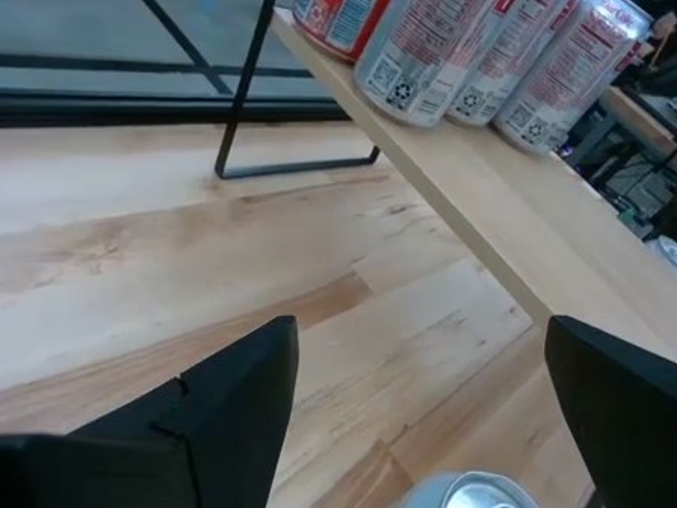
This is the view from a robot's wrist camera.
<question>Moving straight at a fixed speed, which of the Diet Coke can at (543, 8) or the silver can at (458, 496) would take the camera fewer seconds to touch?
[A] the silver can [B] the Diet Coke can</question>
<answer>A</answer>
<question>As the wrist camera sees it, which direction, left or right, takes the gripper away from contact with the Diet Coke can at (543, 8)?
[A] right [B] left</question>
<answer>B</answer>
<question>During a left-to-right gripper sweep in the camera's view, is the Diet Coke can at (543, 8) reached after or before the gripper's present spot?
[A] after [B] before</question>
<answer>A</answer>
